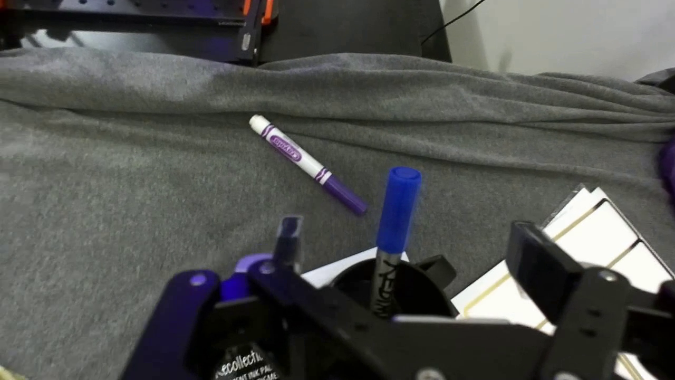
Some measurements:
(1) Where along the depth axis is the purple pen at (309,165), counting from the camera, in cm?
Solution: About 36.0 cm from the camera.
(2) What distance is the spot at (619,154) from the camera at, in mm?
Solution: Its depth is about 429 mm.
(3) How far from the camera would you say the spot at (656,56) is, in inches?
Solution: I'd estimate 24.2 in.
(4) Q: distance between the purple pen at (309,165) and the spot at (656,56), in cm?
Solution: About 62.0 cm apart.
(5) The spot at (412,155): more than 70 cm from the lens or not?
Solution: No
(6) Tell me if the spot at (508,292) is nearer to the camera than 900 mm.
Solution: Yes
